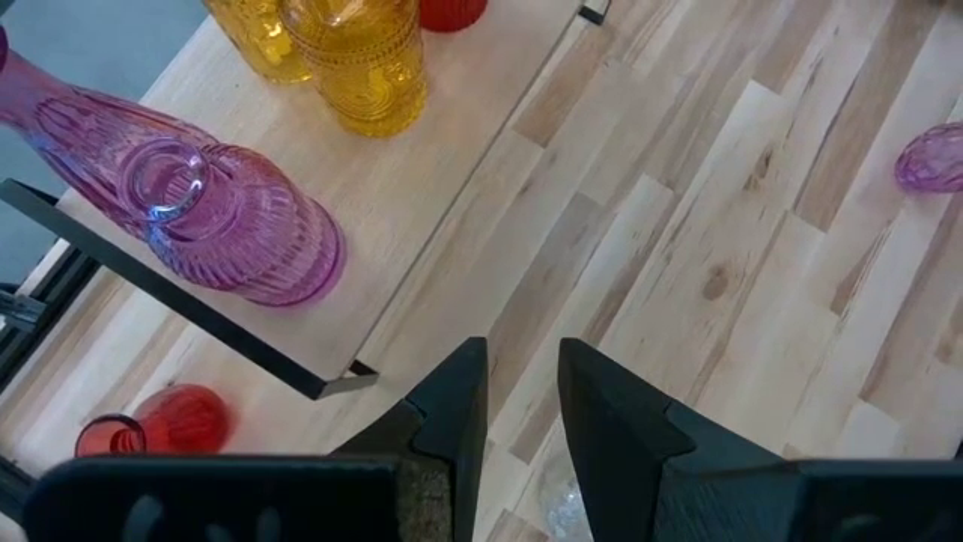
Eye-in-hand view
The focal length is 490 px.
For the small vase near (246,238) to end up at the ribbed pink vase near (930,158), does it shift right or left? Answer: right
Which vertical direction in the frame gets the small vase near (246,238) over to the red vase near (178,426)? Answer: down
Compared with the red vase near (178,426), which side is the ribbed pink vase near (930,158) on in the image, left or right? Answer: right
